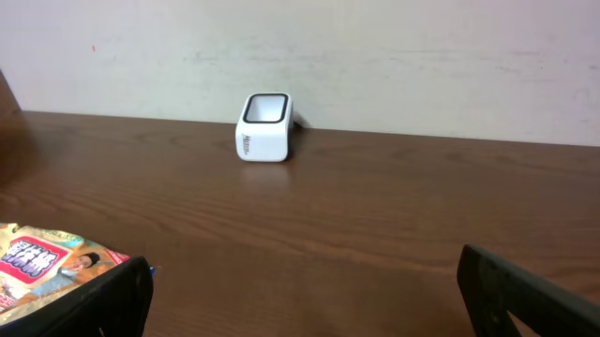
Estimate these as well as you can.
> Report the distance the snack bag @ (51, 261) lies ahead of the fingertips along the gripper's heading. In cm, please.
15.5 cm
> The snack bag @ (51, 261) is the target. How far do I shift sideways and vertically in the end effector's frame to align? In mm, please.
241 mm left; 135 mm down
